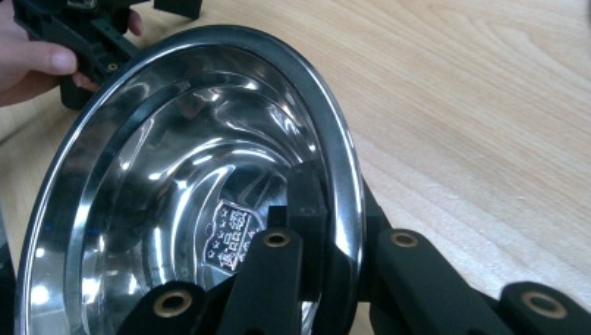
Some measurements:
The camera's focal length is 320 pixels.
What's the depth of point (214, 160) in this frame? (in centimeters)
16.2 cm
Tell me the depth offset from point (186, 131) to point (426, 53). (in centimeters)
3.6 cm
What's the distance between point (282, 27) and point (115, 150)? (in centimeters)
16.3 cm
does point (182, 196) sit closer to the lens than point (282, 27) does
Answer yes or no.
Yes
Is point (115, 150) less than 6.8 cm away from where the picture was taken? Answer yes or no.
No
What's the distance from my viewpoint to point (232, 153)? (in centimeters)
15.8 cm
How distant is point (426, 53) from point (186, 131)? (in centimeters)
14.9 cm
Measure the straight-line distance from point (232, 153) to point (182, 196). (in centimeters)
3.5 cm
